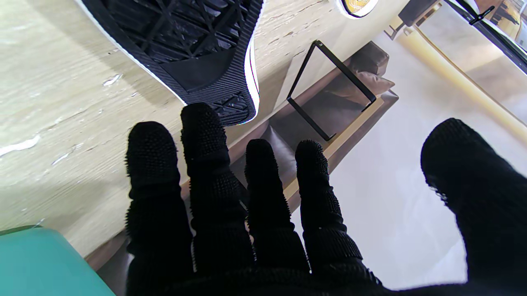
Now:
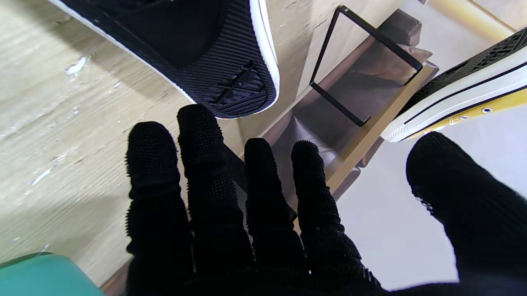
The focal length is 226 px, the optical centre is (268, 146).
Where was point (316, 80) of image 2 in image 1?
[292, 96]
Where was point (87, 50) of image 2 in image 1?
[121, 70]
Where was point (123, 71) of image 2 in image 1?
[140, 85]
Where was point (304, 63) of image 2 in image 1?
[282, 82]
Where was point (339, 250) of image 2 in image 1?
on the gripper
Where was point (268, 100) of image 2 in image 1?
[249, 116]
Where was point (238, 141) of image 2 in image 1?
hidden
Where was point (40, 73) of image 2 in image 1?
[86, 84]
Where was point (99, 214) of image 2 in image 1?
[90, 196]
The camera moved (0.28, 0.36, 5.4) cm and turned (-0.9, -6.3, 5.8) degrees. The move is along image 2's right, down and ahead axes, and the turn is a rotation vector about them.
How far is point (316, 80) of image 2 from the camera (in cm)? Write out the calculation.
In image 1: (292, 96)
Lens distortion: small
Without the rotation = (292, 96) rotated by (0.9, 6.3, -5.8) degrees = (312, 88)
Shift in y = 88 - 80 = 8 px, too small to triangulate
Estimated depth ≈ 52.9 cm
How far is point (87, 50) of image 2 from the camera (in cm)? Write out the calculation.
In image 1: (121, 70)
Lens distortion: small
Without the rotation = (121, 70) rotated by (0.9, 6.3, -5.8) degrees = (147, 84)
Shift in x = 147 - 87 = 60 px
Pixels from centre = 147 - 268 = -121 px
Depth = (focal length * move right - pixels from centre * move ahead) / shift = (226 * 0.28 - (-121) * 5.4) / 60 = (63.28 - (-653.4)) / 60 = 716.68 / 60 = 11.9 cm
